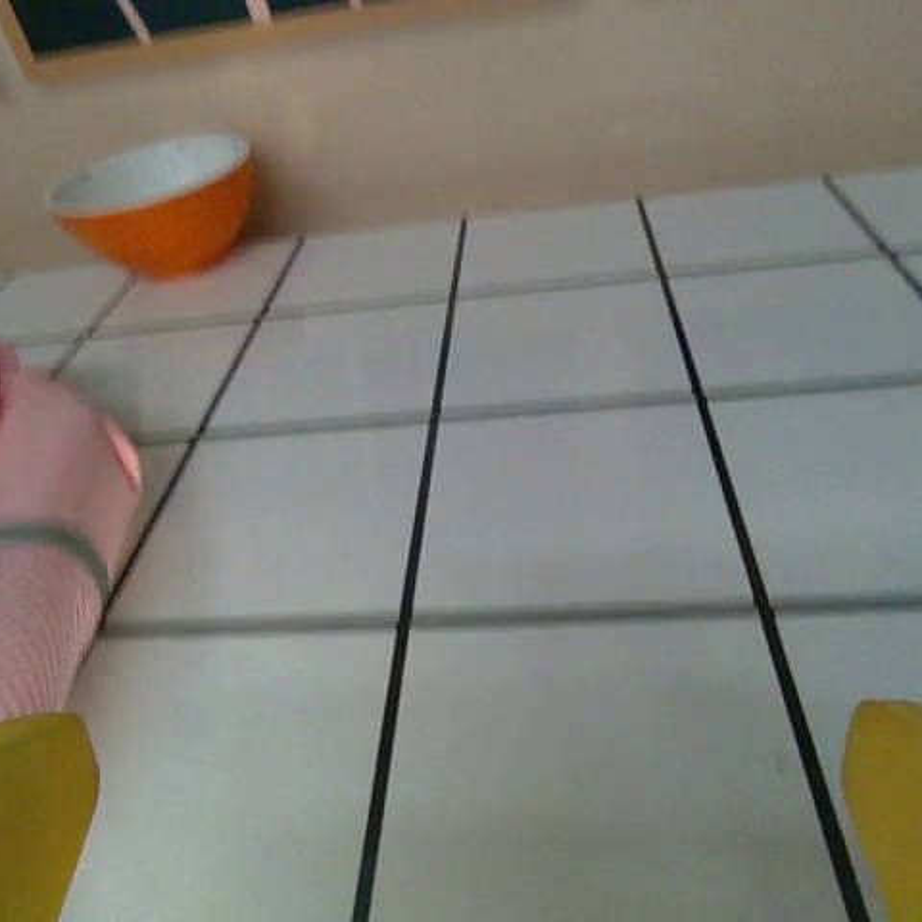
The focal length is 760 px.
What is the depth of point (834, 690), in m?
0.18
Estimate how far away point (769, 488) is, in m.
0.24
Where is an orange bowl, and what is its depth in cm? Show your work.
Pixel: (162, 210)
Opposite edges: (77, 235), (251, 186)
Span in the image = sqrt((251 - 77)**2 + (235 - 186)**2) = 181 px
Real span ~ 9.7 cm
Distance from the camera = focal length * real span / span in the image = 760 * 9.7 / 181 = 40.7 cm
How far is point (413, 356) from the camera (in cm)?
33.5
